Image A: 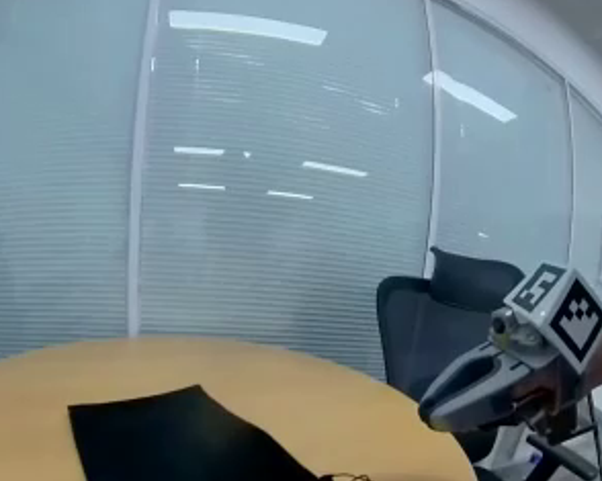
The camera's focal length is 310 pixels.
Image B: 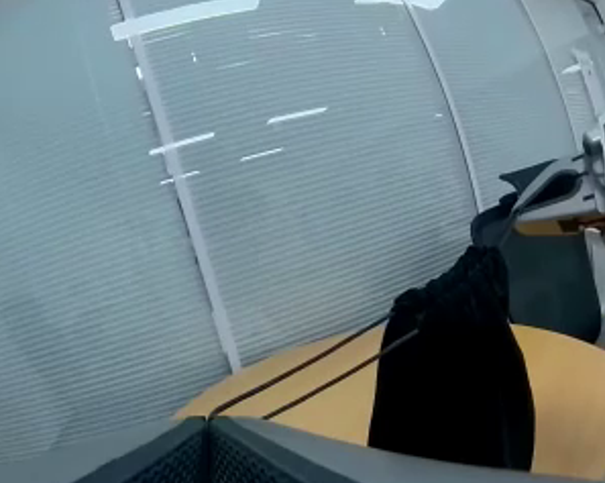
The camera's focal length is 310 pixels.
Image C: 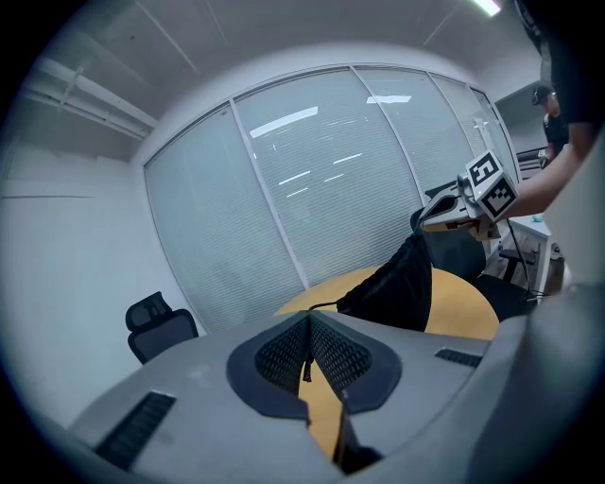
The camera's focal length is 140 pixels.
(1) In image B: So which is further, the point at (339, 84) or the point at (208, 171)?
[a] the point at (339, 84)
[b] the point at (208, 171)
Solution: a
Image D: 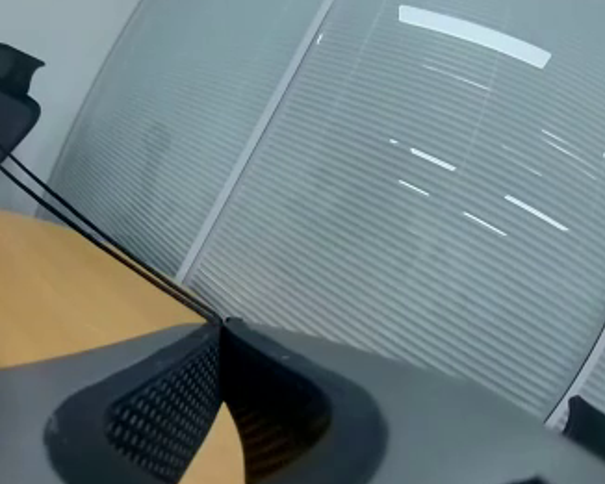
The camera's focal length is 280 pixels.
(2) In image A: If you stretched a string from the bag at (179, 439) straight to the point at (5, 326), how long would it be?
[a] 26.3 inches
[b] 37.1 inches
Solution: b
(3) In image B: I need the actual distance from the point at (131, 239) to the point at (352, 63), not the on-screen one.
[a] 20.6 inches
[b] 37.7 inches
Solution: b
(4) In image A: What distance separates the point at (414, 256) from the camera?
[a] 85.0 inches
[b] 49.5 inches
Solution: b
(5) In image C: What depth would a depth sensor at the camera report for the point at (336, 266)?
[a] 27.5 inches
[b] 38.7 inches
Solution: b
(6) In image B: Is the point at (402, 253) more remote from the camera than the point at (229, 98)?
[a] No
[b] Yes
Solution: b
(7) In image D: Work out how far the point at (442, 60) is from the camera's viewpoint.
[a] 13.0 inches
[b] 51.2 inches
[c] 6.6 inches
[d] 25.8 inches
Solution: d
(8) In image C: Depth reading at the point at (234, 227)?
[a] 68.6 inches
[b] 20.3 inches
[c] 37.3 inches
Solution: c
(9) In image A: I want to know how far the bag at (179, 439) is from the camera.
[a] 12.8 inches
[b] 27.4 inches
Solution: a
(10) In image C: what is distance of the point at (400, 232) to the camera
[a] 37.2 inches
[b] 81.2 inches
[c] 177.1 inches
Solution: a
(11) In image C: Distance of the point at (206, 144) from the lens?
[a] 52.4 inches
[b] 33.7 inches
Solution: b
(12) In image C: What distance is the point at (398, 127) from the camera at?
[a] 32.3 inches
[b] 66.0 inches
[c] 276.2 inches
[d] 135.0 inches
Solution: a
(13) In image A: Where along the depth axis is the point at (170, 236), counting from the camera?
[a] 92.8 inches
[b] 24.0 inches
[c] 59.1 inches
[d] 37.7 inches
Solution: d
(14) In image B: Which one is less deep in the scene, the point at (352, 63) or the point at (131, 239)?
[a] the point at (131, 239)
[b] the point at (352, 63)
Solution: a
